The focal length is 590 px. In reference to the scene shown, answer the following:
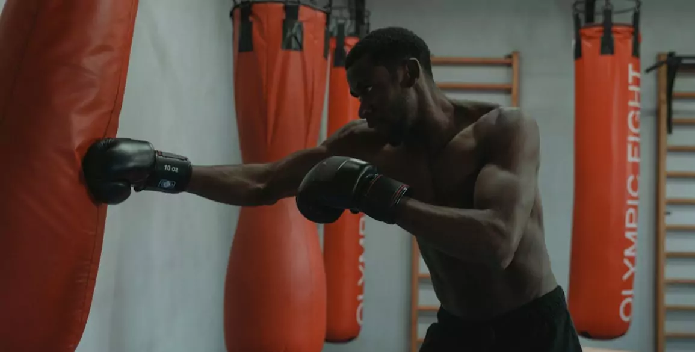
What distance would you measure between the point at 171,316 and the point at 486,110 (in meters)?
1.83

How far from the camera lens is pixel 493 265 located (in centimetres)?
134

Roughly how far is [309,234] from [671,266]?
282 cm

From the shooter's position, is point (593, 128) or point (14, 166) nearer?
point (14, 166)

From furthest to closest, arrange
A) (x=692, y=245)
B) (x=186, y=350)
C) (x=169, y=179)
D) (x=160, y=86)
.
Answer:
1. (x=692, y=245)
2. (x=186, y=350)
3. (x=160, y=86)
4. (x=169, y=179)

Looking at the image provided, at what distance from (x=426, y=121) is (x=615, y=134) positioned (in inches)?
64.7

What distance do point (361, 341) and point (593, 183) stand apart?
2.02 meters

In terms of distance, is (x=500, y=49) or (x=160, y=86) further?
(x=500, y=49)

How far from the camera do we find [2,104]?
3.79 feet

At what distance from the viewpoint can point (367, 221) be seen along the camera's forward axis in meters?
4.20

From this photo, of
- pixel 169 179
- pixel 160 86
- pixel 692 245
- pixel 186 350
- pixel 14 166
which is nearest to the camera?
pixel 14 166

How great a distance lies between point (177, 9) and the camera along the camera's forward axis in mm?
2766

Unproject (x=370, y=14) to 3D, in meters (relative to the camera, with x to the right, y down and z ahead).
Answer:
(0.17, -1.16, 4.29)

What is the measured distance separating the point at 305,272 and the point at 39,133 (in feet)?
4.43

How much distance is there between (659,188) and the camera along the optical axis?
13.0ft

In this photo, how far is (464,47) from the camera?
4.21m

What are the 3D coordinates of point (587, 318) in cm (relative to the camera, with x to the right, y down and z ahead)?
(115, 68, 284)

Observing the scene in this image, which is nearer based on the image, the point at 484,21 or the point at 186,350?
the point at 186,350

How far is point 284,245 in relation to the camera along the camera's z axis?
2328 millimetres

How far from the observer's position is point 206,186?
66.9 inches

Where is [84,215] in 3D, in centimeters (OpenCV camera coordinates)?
(-55, 8, 124)

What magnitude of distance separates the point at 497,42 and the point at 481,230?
3.19 metres

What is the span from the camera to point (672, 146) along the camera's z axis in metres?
3.96
